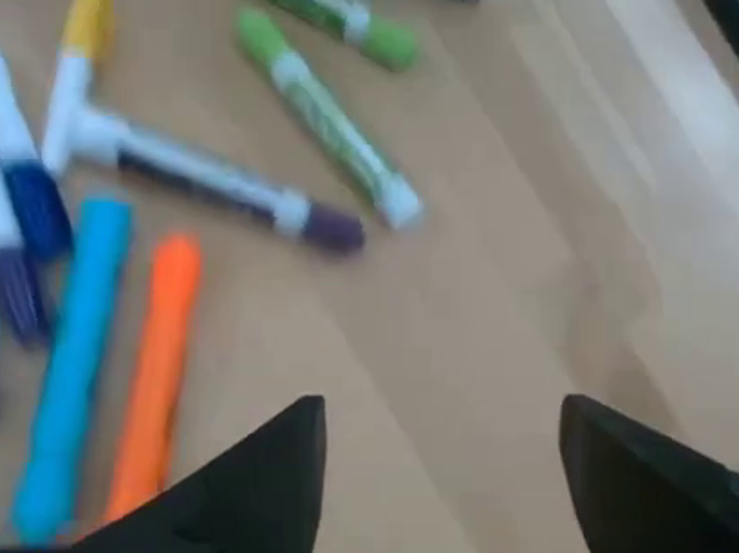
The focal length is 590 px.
the orange marker from gripper fingertips: 15 cm
